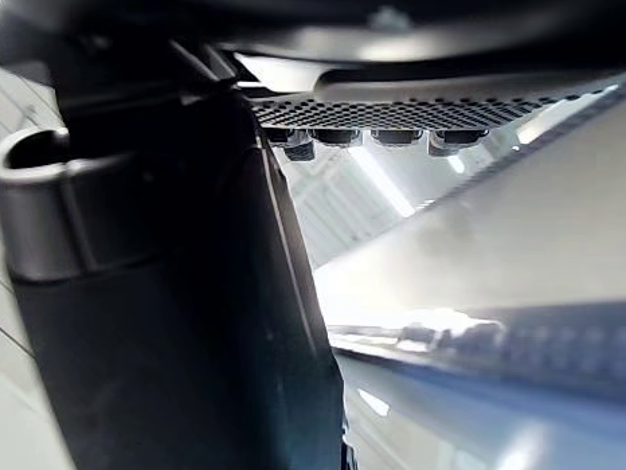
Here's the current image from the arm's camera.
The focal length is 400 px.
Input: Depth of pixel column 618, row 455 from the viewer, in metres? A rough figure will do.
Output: 0.05 metres
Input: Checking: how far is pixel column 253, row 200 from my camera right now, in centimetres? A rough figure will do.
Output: 6 centimetres
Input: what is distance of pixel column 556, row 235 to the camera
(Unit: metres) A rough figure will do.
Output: 0.06 metres
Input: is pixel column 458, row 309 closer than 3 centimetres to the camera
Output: nope
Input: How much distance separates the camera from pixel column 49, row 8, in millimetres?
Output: 53 millimetres
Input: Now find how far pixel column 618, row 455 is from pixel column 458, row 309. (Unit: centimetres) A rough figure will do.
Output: 3 centimetres
